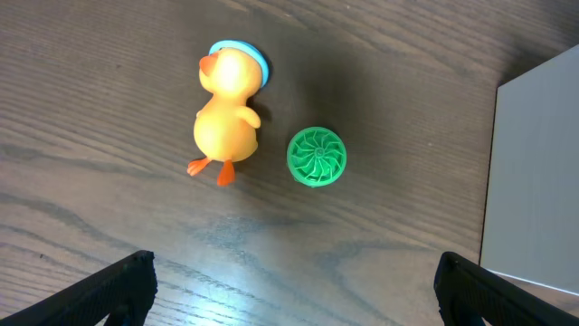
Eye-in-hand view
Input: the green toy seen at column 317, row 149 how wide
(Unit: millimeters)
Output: 50
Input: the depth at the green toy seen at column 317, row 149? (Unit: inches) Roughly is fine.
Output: 10
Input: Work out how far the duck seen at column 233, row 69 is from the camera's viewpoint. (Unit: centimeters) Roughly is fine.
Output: 24
